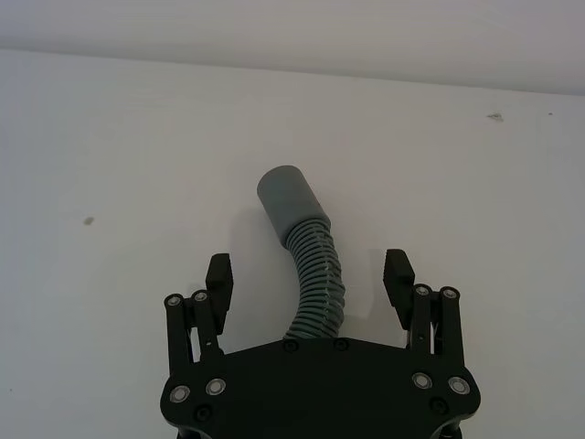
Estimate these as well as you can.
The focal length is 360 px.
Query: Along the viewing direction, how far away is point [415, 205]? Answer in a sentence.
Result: The range from the camera to point [415, 205] is 219 millimetres.
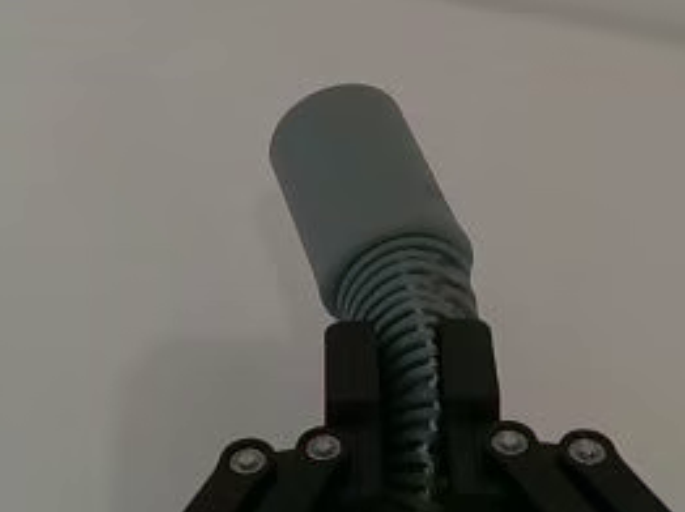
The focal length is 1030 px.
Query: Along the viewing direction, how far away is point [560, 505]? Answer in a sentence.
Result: The range from the camera to point [560, 505] is 142 millimetres.
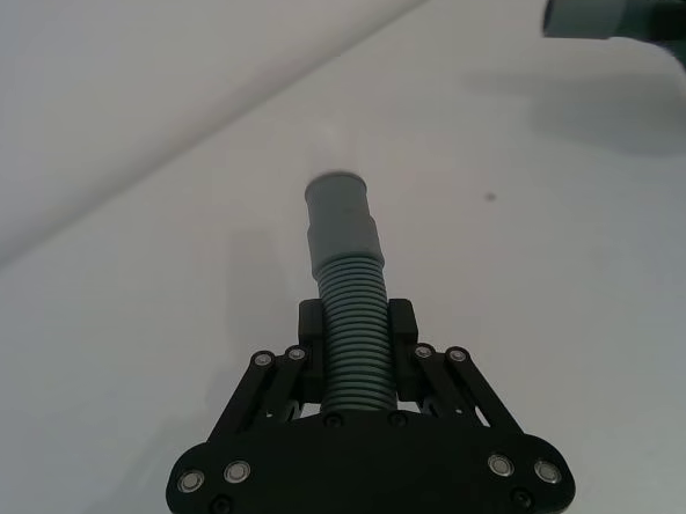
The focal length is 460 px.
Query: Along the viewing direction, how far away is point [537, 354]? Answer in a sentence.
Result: The range from the camera to point [537, 354] is 217 millimetres.
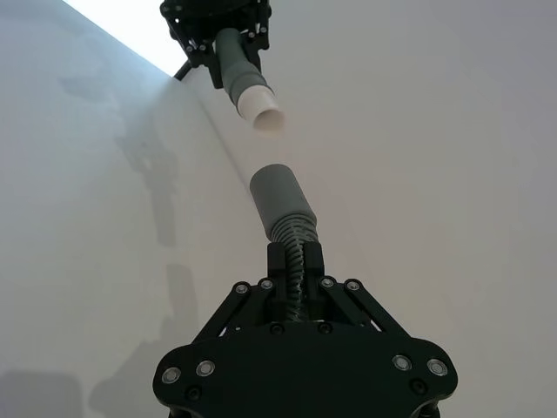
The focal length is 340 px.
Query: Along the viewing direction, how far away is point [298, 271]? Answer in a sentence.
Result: The range from the camera to point [298, 271] is 164 millimetres.
